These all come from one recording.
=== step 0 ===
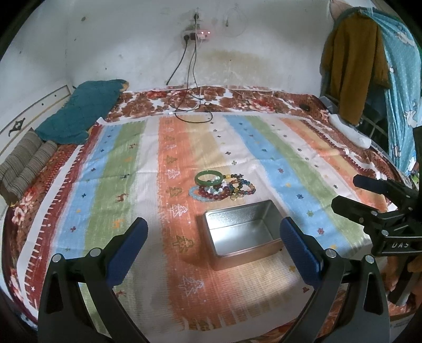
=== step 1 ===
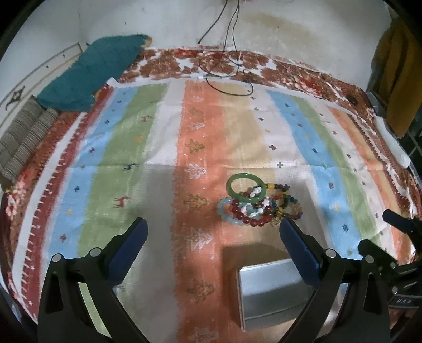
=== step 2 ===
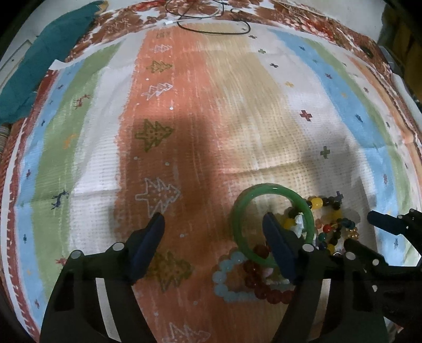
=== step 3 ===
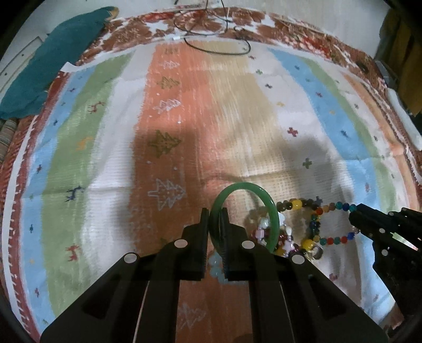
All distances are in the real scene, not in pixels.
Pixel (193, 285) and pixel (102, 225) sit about 120mm from each other.
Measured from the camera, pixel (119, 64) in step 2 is 207mm away.
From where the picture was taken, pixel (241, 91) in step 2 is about 186mm away.
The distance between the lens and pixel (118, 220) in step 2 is 125mm.
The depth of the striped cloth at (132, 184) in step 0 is 388mm.
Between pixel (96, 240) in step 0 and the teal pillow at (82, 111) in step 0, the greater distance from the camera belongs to the teal pillow at (82, 111) in step 0.
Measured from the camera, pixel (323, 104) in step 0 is 1041mm away.
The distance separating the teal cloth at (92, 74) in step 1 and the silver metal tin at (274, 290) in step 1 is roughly 866mm.
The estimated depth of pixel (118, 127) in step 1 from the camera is 369mm.
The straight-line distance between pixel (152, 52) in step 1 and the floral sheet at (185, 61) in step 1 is 234mm.
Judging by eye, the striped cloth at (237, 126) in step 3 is 218mm from the camera.
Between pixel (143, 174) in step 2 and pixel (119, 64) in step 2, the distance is 236mm.
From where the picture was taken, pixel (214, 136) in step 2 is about 161mm away.
